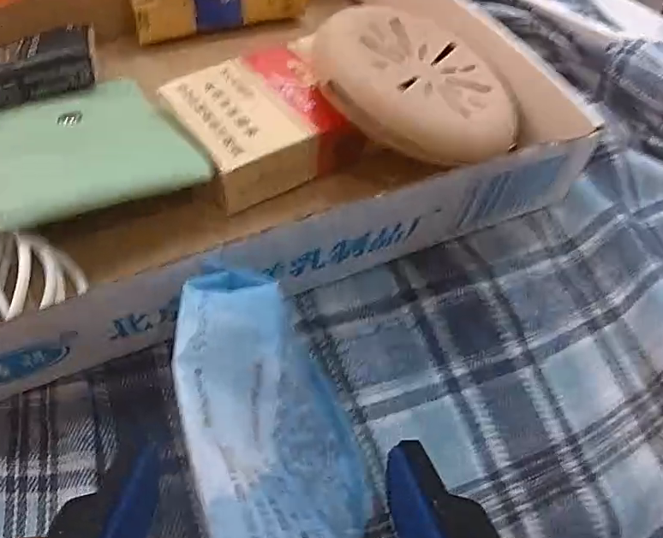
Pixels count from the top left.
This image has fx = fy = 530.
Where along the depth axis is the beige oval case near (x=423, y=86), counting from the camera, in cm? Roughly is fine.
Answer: Roughly 17 centimetres.
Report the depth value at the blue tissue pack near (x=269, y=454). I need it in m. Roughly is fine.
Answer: I'd estimate 0.09 metres.
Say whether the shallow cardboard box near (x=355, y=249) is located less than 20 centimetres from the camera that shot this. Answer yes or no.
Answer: Yes.
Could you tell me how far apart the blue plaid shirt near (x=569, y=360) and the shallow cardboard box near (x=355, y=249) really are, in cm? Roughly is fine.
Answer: I get 8 centimetres.
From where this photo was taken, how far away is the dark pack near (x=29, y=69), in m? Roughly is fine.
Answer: 0.18 metres from the camera.
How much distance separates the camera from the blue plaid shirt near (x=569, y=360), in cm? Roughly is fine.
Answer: About 16 centimetres from the camera.
